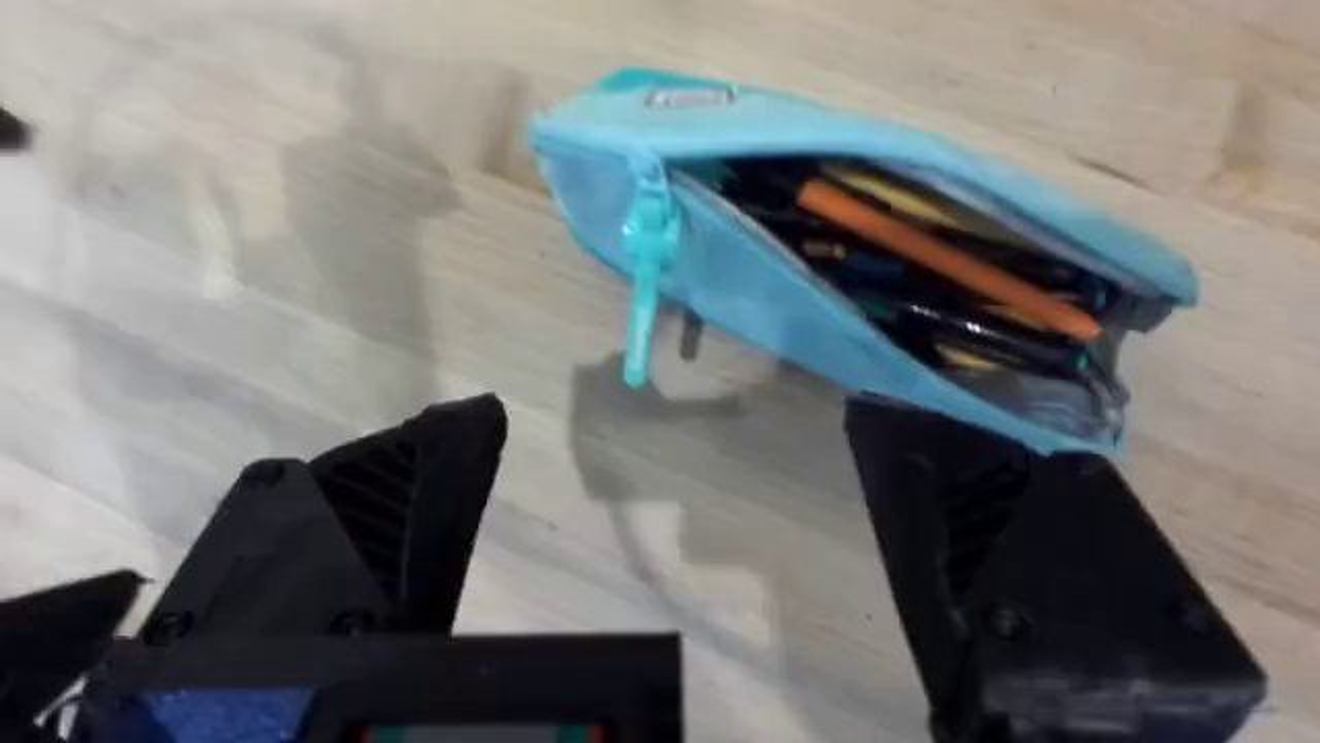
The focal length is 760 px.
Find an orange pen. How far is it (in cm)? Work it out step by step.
Position in the image: (939, 261)
Opposite edges: (800, 188), (1098, 334)
Size in the image = sqrt((1098 - 800)^2 + (334 - 188)^2) = 332 px
Actual size ≈ 11.4 cm
Depth = focal length * actual size / size in the image = 760 * 11.4 / 332 = 26.1 cm
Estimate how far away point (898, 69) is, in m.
0.308
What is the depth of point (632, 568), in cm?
34.5
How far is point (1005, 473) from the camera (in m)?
0.126
